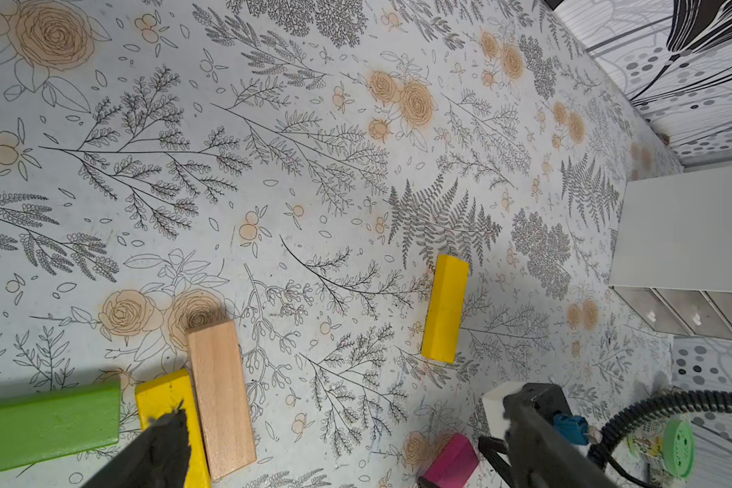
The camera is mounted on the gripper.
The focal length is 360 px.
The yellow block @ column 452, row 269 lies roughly 26.4 cm from the fingertips.
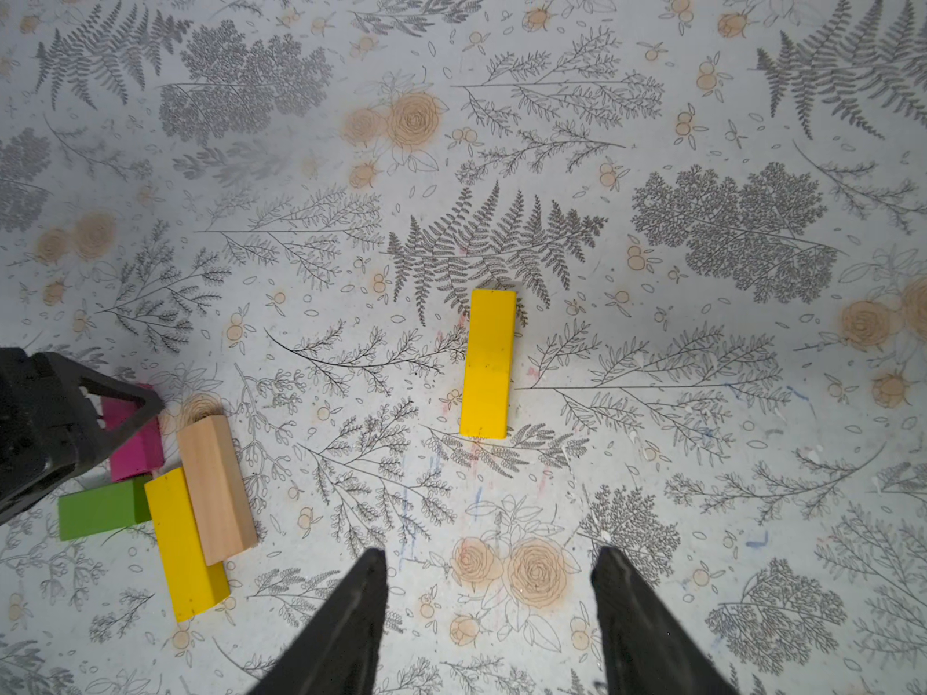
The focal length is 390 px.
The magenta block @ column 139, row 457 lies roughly 31.0 cm from the fingertips.
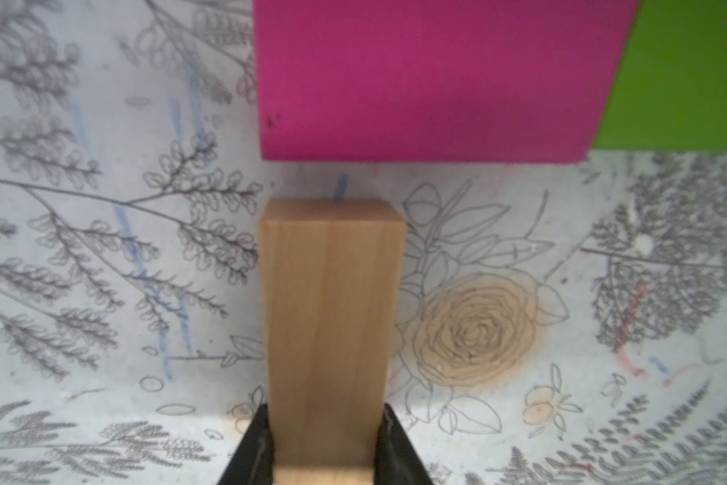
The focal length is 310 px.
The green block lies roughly 10.7 cm from the fingertips.
